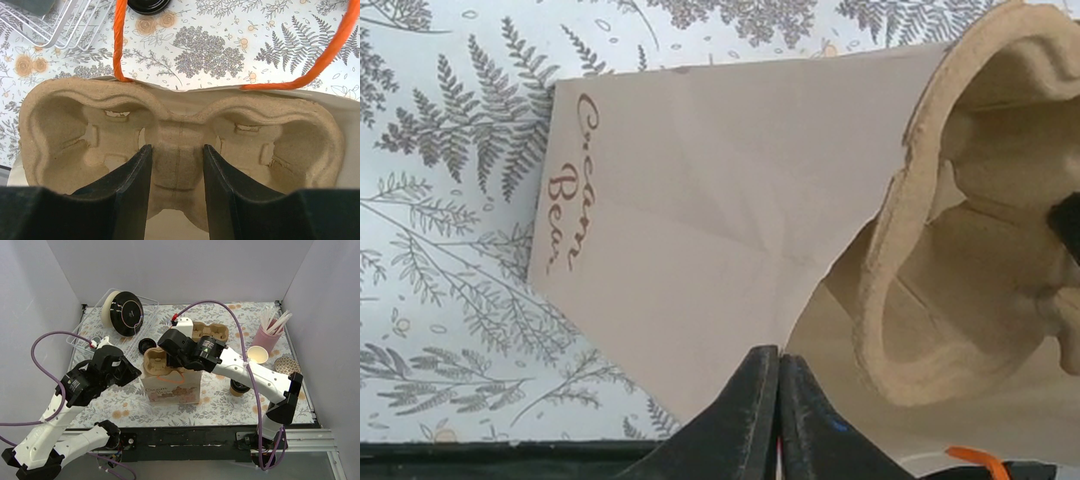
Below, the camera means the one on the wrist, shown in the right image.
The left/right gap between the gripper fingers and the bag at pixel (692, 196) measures 2.7cm left.
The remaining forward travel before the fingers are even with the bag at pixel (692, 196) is 7.2cm.
